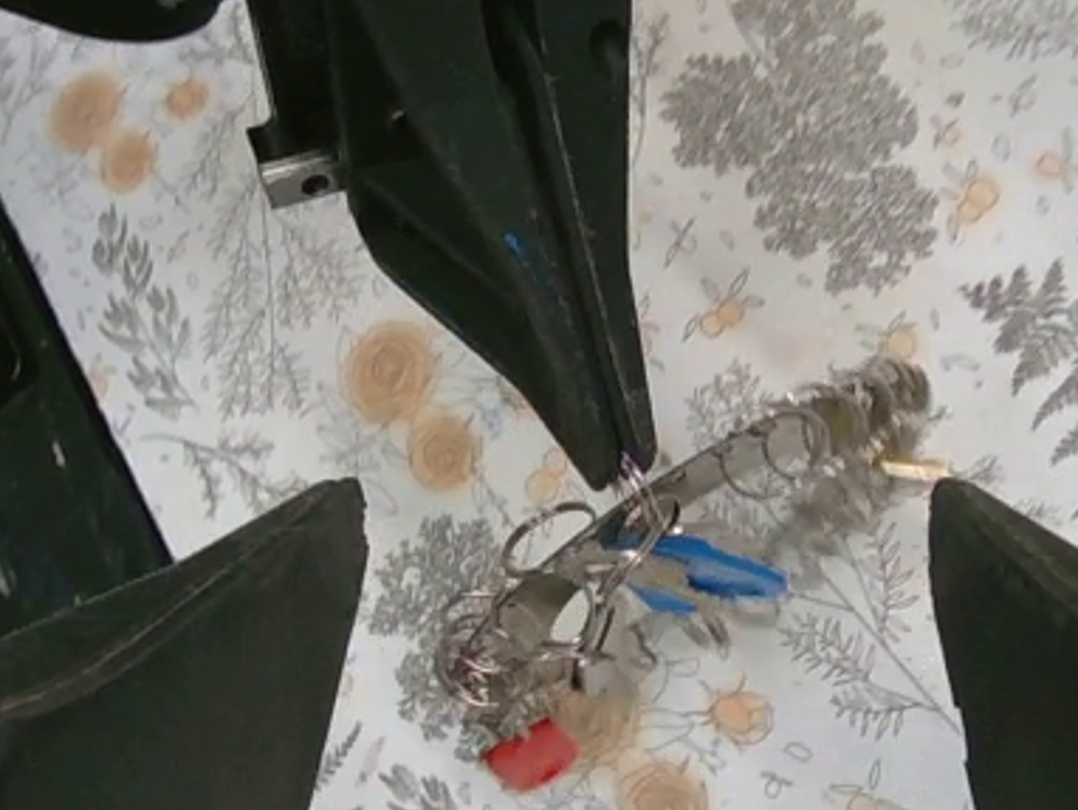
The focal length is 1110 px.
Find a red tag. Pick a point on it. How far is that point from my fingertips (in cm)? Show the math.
Where the fingertips would meet: at (642, 508), depth ≈ 14.9 cm
Red tag: at (543, 754), depth ≈ 35.9 cm
Ahead = object depth - fingertip depth = 35.9 - 14.9 = 21.0 cm
Right of the fingertips ≈ -3.4 cm
Down from the fingertips ≈ 10.7 cm
Total distance = √(ahead² + right² + down²) = √(21.0² + (-3.4)² + 10.7²) = 23.8 cm
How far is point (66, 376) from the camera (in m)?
0.476
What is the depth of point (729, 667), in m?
0.364
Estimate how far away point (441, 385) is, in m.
0.420
